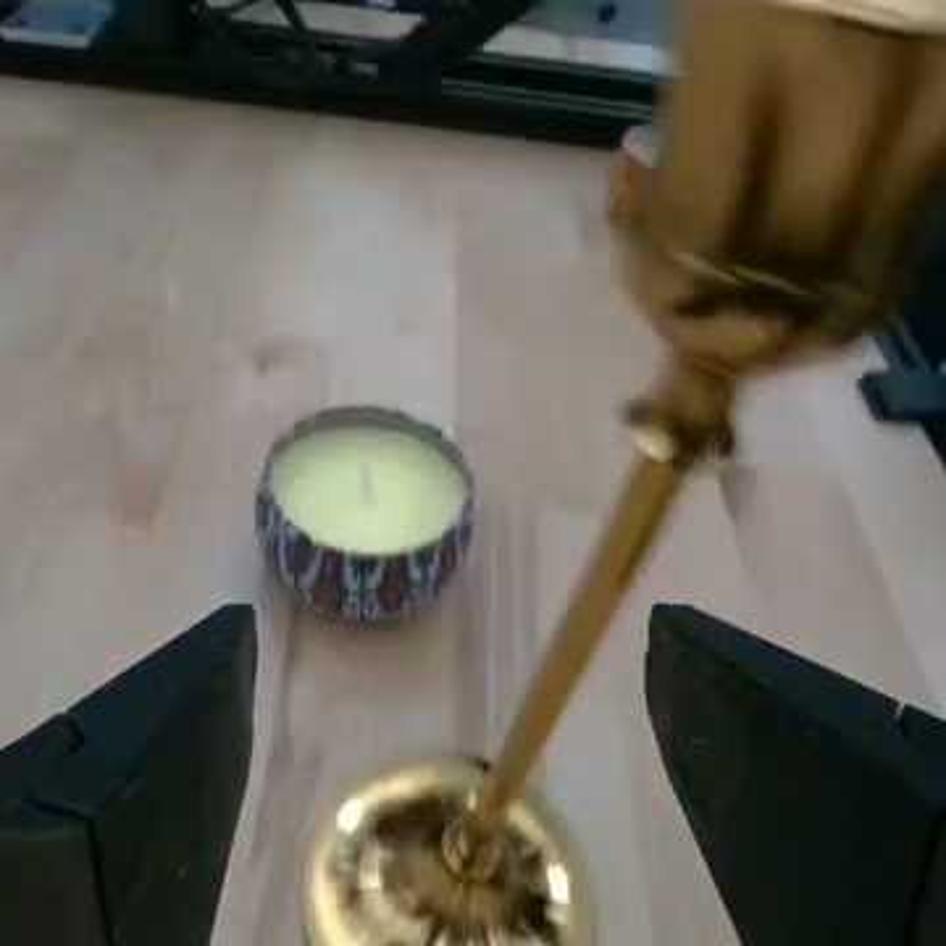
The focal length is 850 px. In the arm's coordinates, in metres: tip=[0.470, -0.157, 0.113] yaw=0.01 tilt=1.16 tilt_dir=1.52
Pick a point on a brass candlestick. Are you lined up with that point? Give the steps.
Brass candlestick: pixel (839, 95)
Going straight down, the gripper lands at: (341, 939)
Gap right in the picture ≈ 0.018 m
Gap up in the picture ≈ 0.001 m
Picture right, in the arm's axes = (cos(yaw), sin(yaw)) = (cos(0.01), sin(0.01)) = (1.000, 0.010)
Picture up, in the arm's axes = (-sin(yaw), cos(yaw)) = (-0.010, 1.000)
Move = gap right × picture right + gap up × picture up = 0.018 × (1.000, 0.010) + 0.001 × (-0.010, 1.000) = (0.018, 0.001) m
Target = tip + move = (0.470, -0.157) + (0.018, 0.001) = (0.488, -0.156) m
Length of the move = √(0.018² + 0.001²) = 0.018 m
Lined up (within 0.02 m)? 0.018 < 0.02, so yes
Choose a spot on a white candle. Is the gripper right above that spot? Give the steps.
White candle: pixel (371, 490)
Going straight down, the gripper lands at: (341, 939)
Gap right in the picture ≈ 0.002 m
Gap up in the picture ≈ 0.107 m
Picture right, in the arm's axes = (cos(yaw), sin(yaw)) = (cos(0.01), sin(0.01)) = (1.000, 0.010)
Picture up, in the arm's axes = (-sin(yaw), cos(yaw)) = (-0.010, 1.000)
Move = gap right × picture right + gap up × picture up = 0.002 × (1.000, 0.010) + 0.107 × (-0.010, 1.000) = (0.001, 0.107) m
Target = tip + move = (0.470, -0.157) + (0.001, 0.107) = (0.471, -0.050) m
Length of the move = √(0.001² + 0.107²) = 0.107 m
Lined up (within 0.02 m)? 0.107 ≥ 0.02, so no
